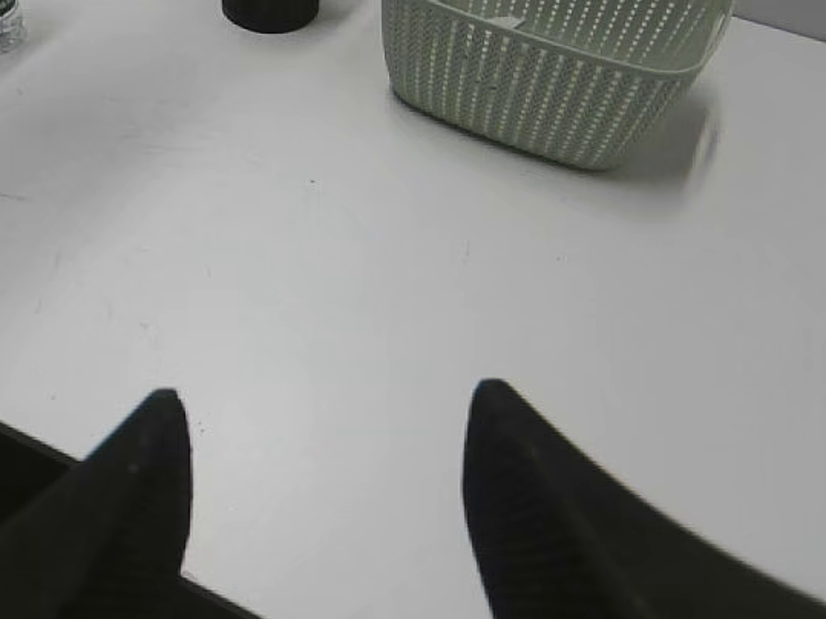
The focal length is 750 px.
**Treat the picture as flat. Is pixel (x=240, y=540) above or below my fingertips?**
below

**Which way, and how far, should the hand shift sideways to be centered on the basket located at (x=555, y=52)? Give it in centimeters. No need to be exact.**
right by 13 centimeters

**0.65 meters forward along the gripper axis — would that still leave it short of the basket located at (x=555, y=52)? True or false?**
false

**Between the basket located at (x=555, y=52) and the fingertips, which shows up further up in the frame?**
the basket located at (x=555, y=52)

